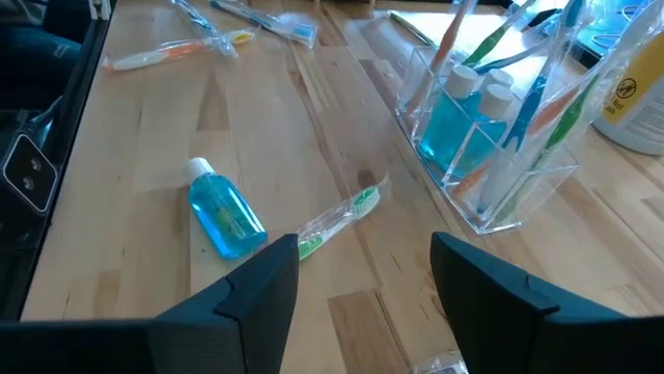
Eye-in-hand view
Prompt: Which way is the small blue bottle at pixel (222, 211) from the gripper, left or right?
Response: Left

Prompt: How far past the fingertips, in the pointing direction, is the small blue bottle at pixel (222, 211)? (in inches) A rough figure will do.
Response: 5 inches

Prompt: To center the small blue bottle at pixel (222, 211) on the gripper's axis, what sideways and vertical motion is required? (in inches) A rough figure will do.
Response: Left by 4 inches, down by 2 inches

